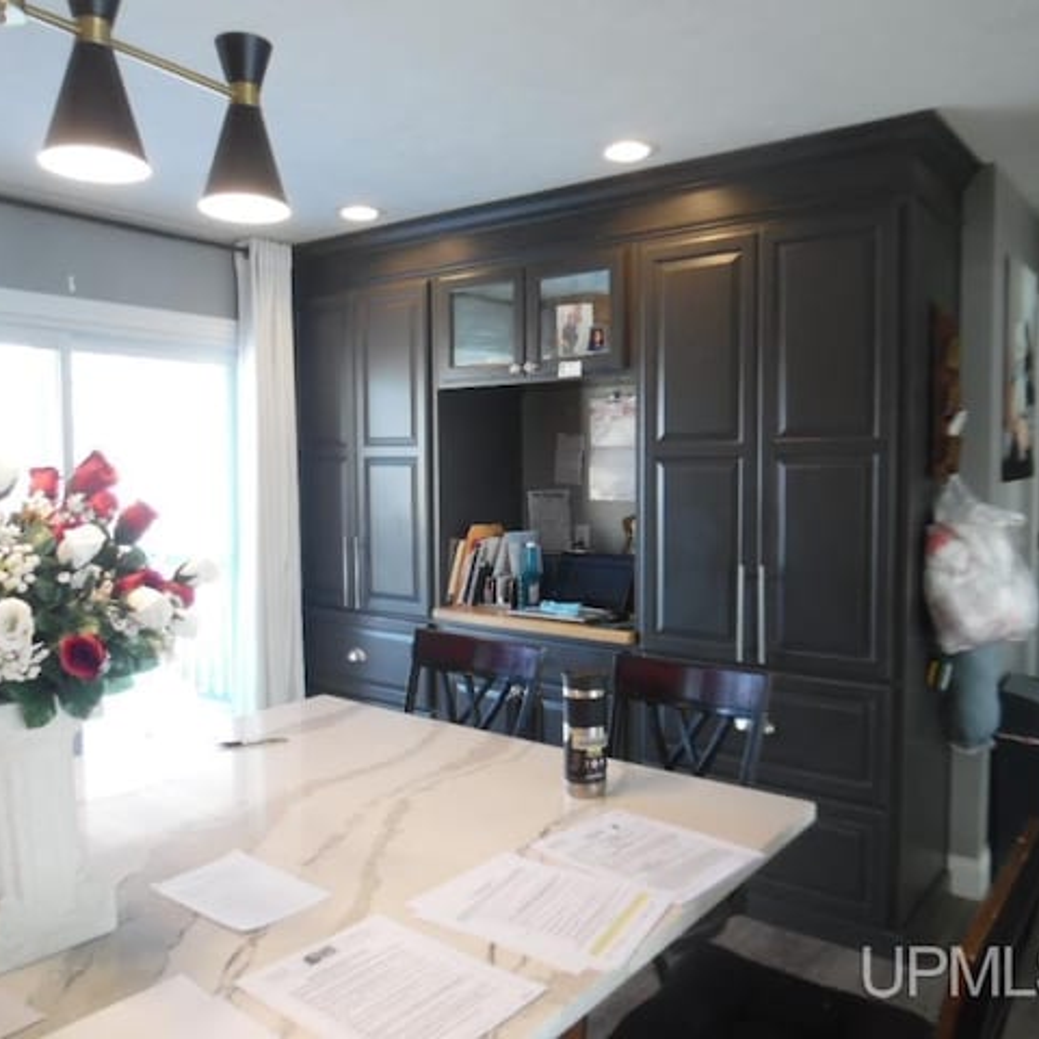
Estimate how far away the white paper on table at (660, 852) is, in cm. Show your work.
Edges: (530, 846), (762, 859)
Actual span ≈ 37.0 cm
Span in the image = √((762 − 530)² + (859 − 846)²) = 232 px
Focal length ≈ 930 px
Depth = focal length × actual span / span in the image = 930 × 37.0 / 232 = 148.3 cm
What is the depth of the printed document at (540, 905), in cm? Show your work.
Edges: (411, 907), (669, 902)
Actual span ≈ 35.8 cm
Span in the image = √((669 − 411)² + (907 − 902)²) = 258 px
Depth = focal length × actual span / span in the image = 930 × 35.8 / 258 = 129.0 cm
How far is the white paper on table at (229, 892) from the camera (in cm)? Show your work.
Edges: (152, 886), (327, 895)
Actual span ≈ 25.6 cm
Span in the image = √((327 − 152)² + (895 − 886)²) = 175 px
Depth = focal length × actual span / span in the image = 930 × 25.6 / 175 = 136.0 cm
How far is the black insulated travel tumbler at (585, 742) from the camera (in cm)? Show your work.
Edges: (585, 671), (585, 798)
Actual span ≈ 23.5 cm
Span in the image = 798 − 671 = 127 px
Depth = focal length × actual span / span in the image = 930 × 23.5 / 127 = 172.1 cm
